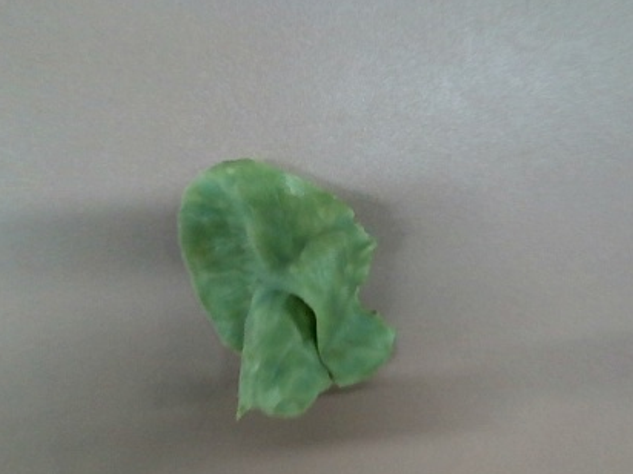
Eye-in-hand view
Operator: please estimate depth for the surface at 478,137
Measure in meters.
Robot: 0.251
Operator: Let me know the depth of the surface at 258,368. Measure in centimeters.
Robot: 24.6
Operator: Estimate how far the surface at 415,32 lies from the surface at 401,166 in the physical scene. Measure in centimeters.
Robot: 5.4
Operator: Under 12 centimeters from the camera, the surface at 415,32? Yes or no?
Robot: No
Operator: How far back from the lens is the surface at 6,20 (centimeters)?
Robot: 26.4
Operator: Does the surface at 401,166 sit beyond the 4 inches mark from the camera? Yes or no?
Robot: Yes
